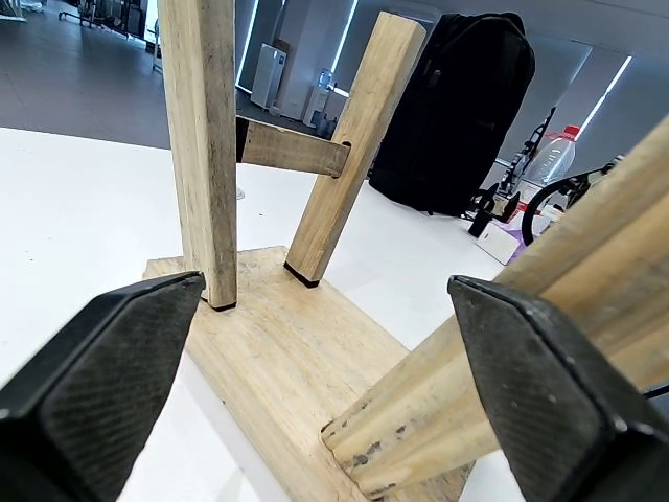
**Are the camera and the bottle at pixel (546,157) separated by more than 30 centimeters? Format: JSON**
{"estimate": true}

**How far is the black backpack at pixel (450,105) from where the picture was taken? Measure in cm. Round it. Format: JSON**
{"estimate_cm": 71}

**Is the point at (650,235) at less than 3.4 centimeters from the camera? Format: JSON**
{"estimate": false}

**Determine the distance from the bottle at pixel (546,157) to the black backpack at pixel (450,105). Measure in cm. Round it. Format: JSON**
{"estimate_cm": 30}

